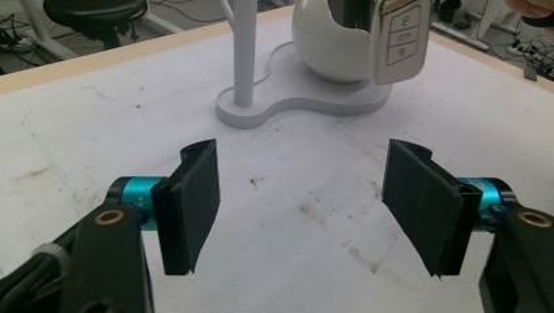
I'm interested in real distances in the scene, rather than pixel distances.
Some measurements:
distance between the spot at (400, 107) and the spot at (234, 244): 11.1 inches
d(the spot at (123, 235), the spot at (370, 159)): 10.5 inches
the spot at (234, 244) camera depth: 8.3 inches
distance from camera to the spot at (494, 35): 91.1 inches
